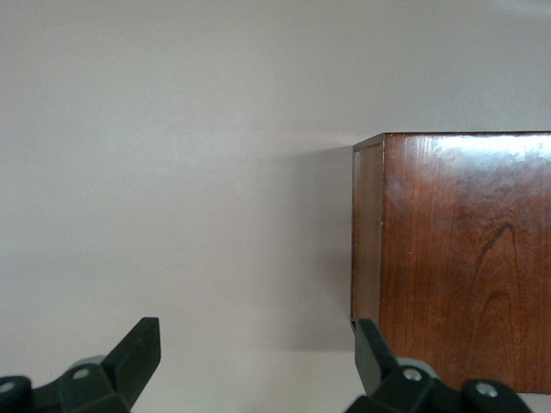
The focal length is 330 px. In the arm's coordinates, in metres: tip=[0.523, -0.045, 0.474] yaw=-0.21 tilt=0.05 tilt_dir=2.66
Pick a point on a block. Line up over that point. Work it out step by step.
Block: at (452, 206)
Spot straight below the gripper: (285, 223)
Offset right in the image ≈ 0.221 m
Offset up in the image ≈ 0.043 m
Image right, in the arm's axes = (cos(yaw), sin(yaw)) = (cos(-0.21), sin(-0.21)) = (0.978, -0.208)
Image up, in the arm's axes = (-sin(yaw), cos(yaw)) = (0.208, 0.978)
Move = offset right × image right + offset up × image up = 0.221 × (0.978, -0.208) + 0.043 × (0.208, 0.978) = (0.225, -0.004) m
Target = tip + move = (0.523, -0.045) + (0.225, -0.004) = (0.748, -0.049) m
Length of the move = √(0.225² + (-0.004)²) = 0.225 m
Lined up before moving (within 0.02 m)? 0.225 ≥ 0.02, so no
